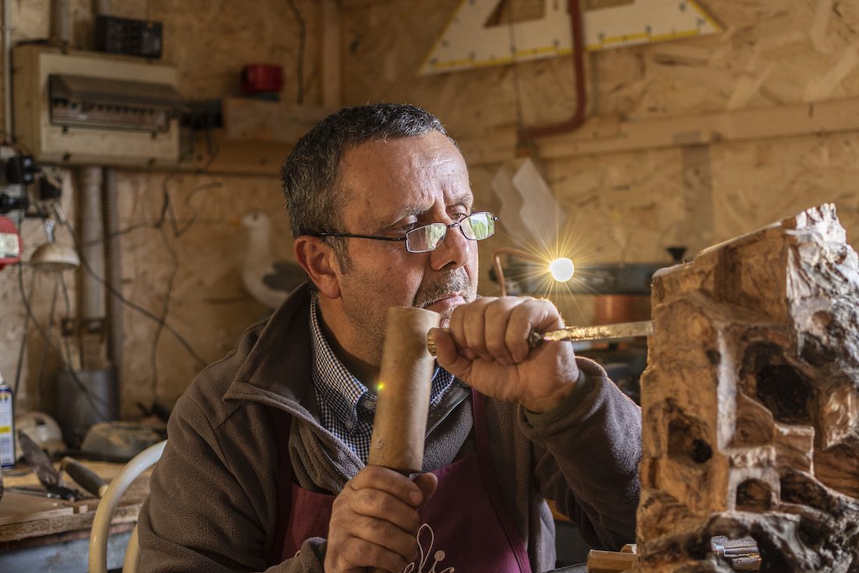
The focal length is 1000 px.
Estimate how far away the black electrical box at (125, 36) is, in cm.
373.8
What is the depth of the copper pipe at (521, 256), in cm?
283.0
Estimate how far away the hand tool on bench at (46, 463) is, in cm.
258.4
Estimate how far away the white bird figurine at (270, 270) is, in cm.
404.3
